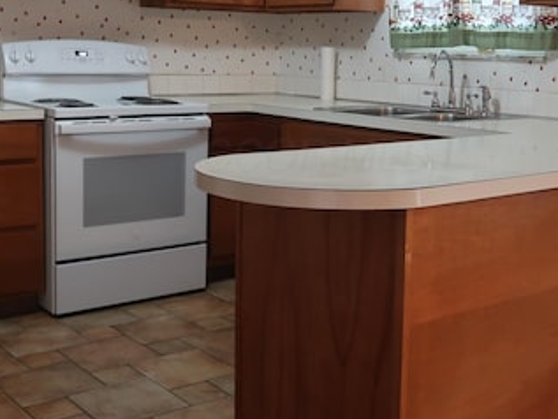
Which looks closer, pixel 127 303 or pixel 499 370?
pixel 499 370

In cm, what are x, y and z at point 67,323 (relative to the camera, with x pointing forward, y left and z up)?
(382, 89, -48)

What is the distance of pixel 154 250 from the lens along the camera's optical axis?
4.11 m

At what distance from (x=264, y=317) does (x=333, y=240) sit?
35 centimetres

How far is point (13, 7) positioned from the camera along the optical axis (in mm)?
4277

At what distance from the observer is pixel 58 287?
3855 mm

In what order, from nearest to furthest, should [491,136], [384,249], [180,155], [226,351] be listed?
[384,249]
[491,136]
[226,351]
[180,155]

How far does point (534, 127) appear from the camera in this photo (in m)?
3.23

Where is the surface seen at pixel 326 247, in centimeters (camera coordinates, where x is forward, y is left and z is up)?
(205, -11, -9)

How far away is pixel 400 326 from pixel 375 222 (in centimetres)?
23

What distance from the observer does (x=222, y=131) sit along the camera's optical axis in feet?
14.3

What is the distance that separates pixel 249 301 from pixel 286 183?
0.58 metres

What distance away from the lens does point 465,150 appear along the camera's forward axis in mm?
2407

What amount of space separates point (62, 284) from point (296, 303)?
196 cm

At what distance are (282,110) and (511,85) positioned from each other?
1074 millimetres

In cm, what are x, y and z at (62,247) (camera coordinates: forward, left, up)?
(384, 93, -16)

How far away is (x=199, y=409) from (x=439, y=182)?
1396 millimetres

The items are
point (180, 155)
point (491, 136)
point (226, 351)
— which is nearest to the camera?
point (491, 136)

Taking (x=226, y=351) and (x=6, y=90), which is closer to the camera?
(x=226, y=351)

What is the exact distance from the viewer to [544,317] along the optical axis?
87.5 inches

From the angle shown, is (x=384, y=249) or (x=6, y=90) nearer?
(x=384, y=249)

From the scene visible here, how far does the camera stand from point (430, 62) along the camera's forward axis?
4226mm

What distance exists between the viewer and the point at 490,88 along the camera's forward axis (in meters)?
3.94
